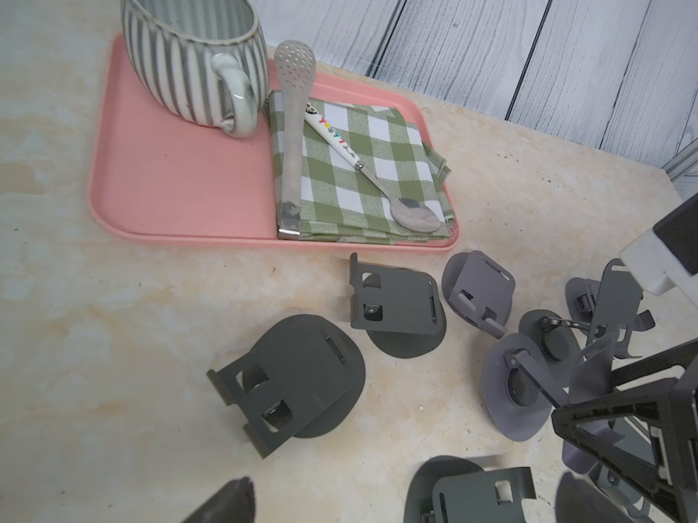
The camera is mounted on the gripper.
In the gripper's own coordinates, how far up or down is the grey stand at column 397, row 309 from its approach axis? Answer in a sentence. The gripper's vertical error to the grey stand at column 397, row 309, expressed in its own frame, is 3.6 centimeters down.
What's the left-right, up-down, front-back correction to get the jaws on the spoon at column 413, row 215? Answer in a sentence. Expressed in the hand's own frame, the displacement to the spoon at column 413, row 215 is 1.6 centimeters right, 2.0 centimeters up and 25.3 centimeters forward.
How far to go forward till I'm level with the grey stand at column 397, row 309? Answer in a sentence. Along the gripper's pointing direction, the grey stand at column 397, row 309 lies ahead of the fingertips by 17.5 centimeters.
